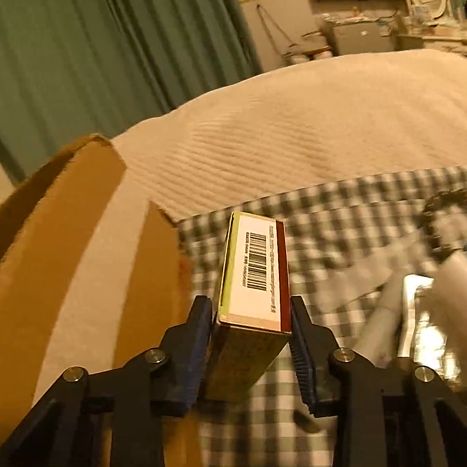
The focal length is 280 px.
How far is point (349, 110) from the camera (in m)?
0.279
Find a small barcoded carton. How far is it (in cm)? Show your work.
Location: (251, 302)
Opposite edges: (213, 304), (289, 314)
Span in the image = √((289 − 213)² + (314 − 304)²) = 77 px
Actual span ≈ 3.0 cm
Distance = focal length × actual span / span in the image = 280 × 3.0 / 77 = 10.9 cm
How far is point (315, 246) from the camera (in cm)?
20.4
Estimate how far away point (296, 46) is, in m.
1.378
